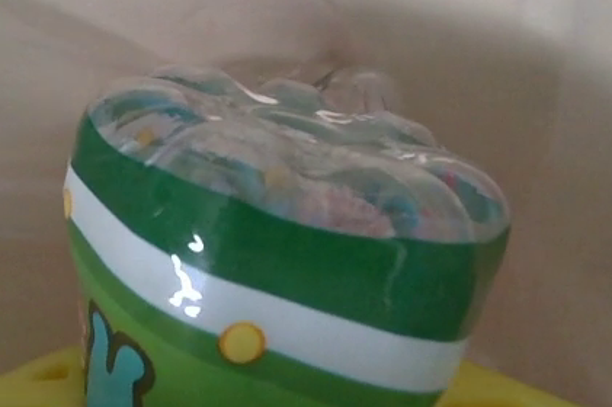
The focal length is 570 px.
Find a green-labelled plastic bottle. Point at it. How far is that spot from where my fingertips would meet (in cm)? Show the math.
Where the fingertips would meet: pixel (237, 374), depth ≈ 9.3 cm
Green-labelled plastic bottle: pixel (271, 289), depth ≈ 5.3 cm
Forward = object depth − fingertip depth = 5.3 − 9.3 = -4.0 cm
Right of the fingertips ≈ 0.3 cm
Down from the fingertips ≈ -2.3 cm
Straight-line distance = √(forward² + right² + down²) = √((-4.0)² + 0.3² + (-2.3)²) = 4.6 cm
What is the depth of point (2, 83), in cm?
12.5
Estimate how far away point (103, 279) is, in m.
0.060
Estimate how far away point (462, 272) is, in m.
0.056
